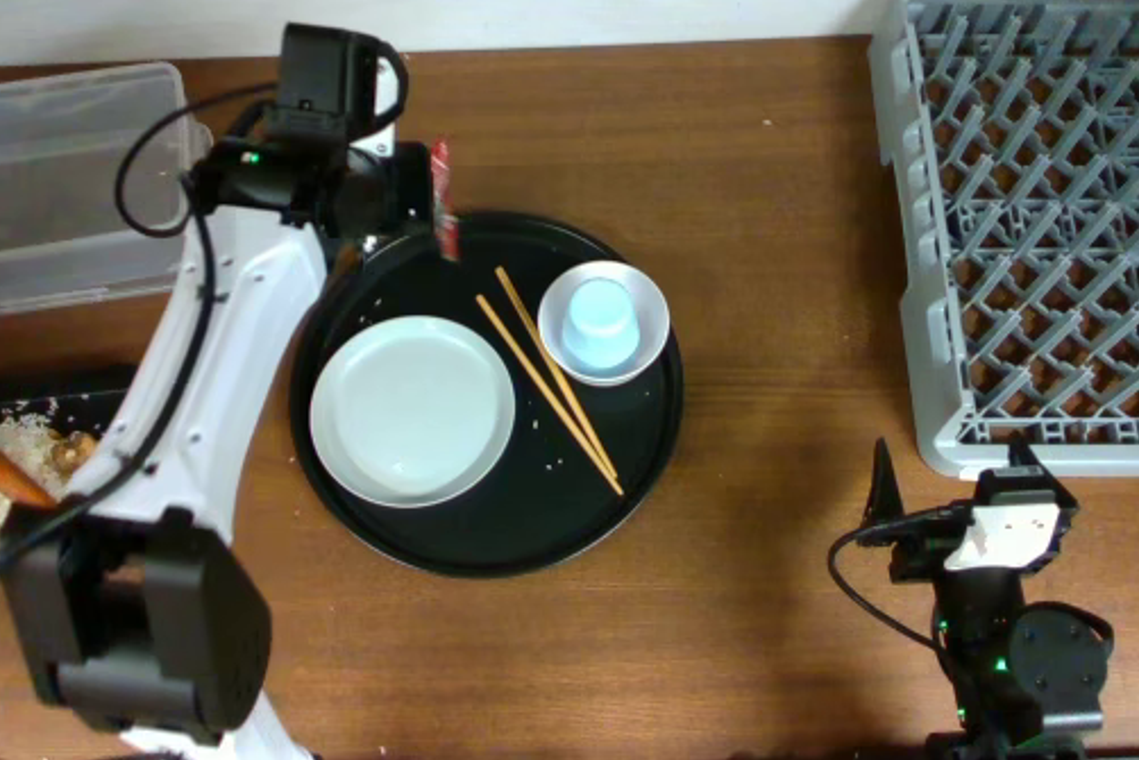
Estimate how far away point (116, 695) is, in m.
0.474
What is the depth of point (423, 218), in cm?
74.3
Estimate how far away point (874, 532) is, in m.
0.718
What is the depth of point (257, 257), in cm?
52.7
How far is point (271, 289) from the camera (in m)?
0.523
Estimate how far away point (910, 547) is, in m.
0.702
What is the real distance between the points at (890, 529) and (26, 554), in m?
0.529
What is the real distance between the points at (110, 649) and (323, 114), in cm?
31.6
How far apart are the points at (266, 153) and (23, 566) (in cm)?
24.6
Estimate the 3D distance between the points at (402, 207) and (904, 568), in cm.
43.7
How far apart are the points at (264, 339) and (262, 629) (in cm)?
14.3
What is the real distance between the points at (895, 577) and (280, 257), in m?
0.484
